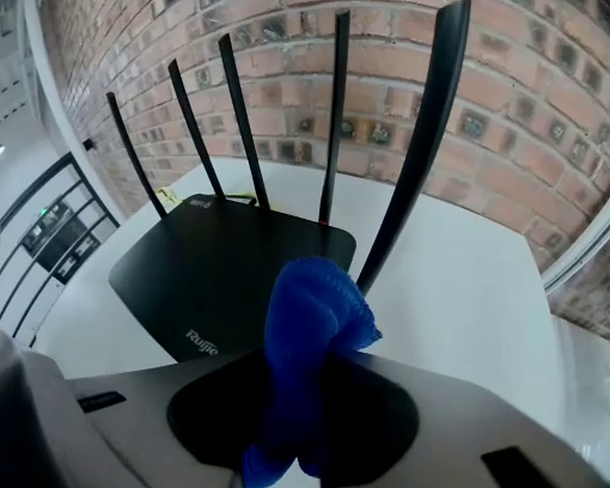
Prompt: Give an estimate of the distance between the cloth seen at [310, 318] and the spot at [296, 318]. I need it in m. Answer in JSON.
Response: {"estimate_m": 0.007}

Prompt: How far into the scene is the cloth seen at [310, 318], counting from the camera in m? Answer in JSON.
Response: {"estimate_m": 0.088}

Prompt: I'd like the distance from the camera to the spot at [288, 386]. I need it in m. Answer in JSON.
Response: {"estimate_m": 0.078}

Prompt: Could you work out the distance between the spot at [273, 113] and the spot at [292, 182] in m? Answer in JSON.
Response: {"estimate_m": 0.165}

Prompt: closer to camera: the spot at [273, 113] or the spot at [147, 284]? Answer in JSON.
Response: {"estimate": "spot at [147, 284]"}

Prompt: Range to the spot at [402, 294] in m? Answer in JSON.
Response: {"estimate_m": 0.200}

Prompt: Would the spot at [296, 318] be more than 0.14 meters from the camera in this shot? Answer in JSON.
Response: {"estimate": false}

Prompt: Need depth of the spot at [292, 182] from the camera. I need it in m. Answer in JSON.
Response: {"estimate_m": 0.370}

